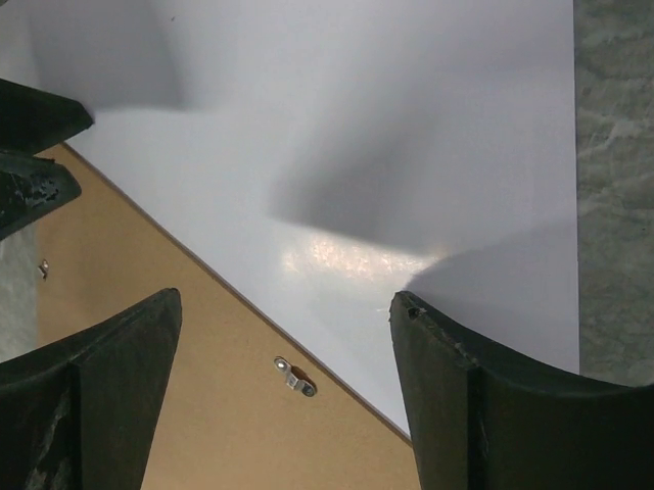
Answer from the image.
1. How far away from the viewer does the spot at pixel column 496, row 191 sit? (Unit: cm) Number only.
12.6
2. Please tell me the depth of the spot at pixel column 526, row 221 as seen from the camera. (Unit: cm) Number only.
12.5
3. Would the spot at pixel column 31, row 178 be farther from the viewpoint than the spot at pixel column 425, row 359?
yep
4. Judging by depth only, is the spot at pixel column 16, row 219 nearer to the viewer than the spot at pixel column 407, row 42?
nope
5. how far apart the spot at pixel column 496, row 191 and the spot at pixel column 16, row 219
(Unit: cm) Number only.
15.6
